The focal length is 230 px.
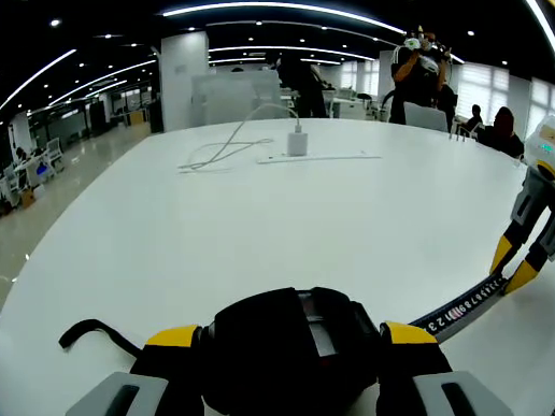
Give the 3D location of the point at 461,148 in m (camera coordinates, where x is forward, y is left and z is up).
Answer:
(0.772, -0.841, 0.296)

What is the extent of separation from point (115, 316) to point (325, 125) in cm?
93.0

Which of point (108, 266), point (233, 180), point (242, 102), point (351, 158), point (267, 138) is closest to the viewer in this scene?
point (108, 266)

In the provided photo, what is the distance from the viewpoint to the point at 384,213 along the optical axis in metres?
0.291

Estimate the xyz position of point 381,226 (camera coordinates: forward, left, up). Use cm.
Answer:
(26.5, -13.0, -2.2)

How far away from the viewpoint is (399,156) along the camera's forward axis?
54.2 centimetres

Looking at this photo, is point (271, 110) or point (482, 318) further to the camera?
point (271, 110)

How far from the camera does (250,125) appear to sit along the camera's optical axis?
2.946 ft

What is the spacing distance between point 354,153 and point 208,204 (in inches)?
15.31

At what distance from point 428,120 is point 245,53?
19.261 ft

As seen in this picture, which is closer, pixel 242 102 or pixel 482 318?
pixel 482 318

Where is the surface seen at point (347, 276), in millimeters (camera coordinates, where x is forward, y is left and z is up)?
(197, -65, -64)

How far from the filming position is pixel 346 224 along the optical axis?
0.271 meters

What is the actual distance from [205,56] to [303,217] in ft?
16.187

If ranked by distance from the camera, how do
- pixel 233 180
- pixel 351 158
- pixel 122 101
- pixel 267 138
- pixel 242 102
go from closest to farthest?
pixel 233 180 → pixel 351 158 → pixel 267 138 → pixel 242 102 → pixel 122 101

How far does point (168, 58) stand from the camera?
11.239 ft

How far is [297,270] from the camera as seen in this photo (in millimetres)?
207

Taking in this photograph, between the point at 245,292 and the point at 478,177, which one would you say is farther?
the point at 478,177

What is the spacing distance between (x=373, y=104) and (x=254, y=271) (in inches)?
230.68

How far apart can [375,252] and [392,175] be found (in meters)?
0.253

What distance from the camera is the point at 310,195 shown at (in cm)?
33.8

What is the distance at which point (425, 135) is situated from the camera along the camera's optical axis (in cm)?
90.2

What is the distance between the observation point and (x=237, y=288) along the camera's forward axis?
188 mm
